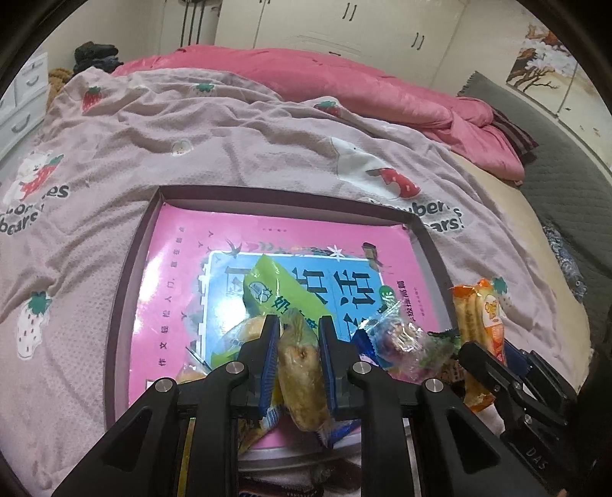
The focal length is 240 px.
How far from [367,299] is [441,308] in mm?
92

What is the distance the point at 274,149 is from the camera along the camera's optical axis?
30.5cm

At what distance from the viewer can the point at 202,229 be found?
20.7cm

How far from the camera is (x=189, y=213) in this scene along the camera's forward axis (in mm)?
211

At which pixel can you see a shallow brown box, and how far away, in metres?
(126,275), 0.140 metres

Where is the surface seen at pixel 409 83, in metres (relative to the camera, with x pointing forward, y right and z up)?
(0.973, 0.632, 1.042)

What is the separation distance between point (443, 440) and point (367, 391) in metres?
0.032

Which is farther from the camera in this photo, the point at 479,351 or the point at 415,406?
the point at 479,351

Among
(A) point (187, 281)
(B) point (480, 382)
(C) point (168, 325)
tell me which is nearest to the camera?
(B) point (480, 382)

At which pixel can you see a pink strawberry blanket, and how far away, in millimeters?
[191, 145], 273 millimeters

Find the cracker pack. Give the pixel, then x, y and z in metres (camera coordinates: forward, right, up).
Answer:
[482,313], at (0.118, 0.118, -0.034)

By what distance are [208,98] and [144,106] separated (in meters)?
0.121

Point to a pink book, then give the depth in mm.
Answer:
(183, 244), 192 mm

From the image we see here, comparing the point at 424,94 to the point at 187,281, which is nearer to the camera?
the point at 187,281

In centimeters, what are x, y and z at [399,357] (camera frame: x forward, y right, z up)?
(16.1, 7.6, -7.4)

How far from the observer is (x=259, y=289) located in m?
0.169

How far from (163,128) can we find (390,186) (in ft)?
1.144

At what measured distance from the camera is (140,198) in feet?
0.663

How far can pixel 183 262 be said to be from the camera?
184 mm

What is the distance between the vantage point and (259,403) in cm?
6.6

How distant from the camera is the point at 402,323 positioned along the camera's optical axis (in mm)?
171

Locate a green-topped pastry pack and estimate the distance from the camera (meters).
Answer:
[298, 359], 0.107 meters
